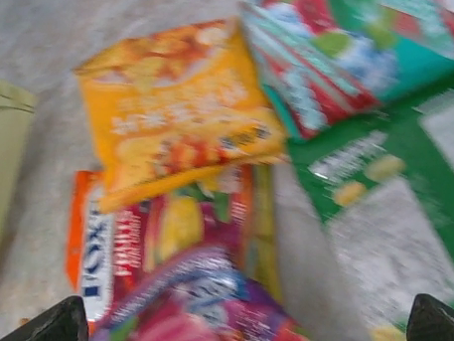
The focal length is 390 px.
Which side of the teal packet at (378, 15) would I tap, left or right as seen in the image, to move it closer to the yellow packet at (178, 106)?
right
To check whether a tray fits between them, you run a ruler from the teal packet at (378, 15) toward the yellow packet at (178, 106). Which way in the picture does it point, left or right?
left
